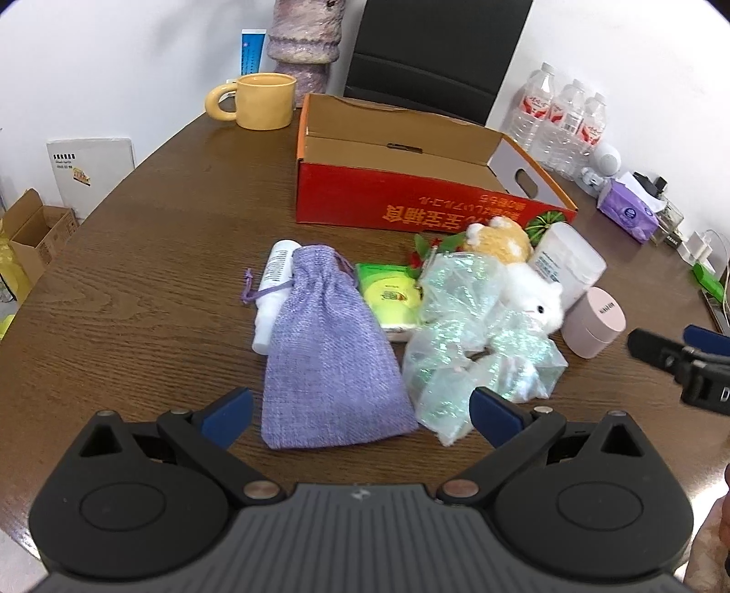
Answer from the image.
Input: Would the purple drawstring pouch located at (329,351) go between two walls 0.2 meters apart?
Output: Yep.
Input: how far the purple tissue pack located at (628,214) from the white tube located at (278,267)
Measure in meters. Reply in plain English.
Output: The distance separating the purple tissue pack located at (628,214) and the white tube located at (278,267) is roughly 0.693 meters.
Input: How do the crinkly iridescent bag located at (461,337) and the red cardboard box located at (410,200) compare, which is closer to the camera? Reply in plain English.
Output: Depth-wise, of the crinkly iridescent bag located at (461,337) and the red cardboard box located at (410,200), the nearer is the crinkly iridescent bag.
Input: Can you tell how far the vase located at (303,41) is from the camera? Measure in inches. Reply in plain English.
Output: The camera sees the vase located at (303,41) at a depth of 17.1 inches.
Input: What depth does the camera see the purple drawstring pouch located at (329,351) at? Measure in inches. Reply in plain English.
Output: The purple drawstring pouch located at (329,351) appears at a camera distance of 8.6 inches.
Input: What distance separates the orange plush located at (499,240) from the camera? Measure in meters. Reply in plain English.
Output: The distance from the camera to the orange plush located at (499,240) is 0.282 meters.
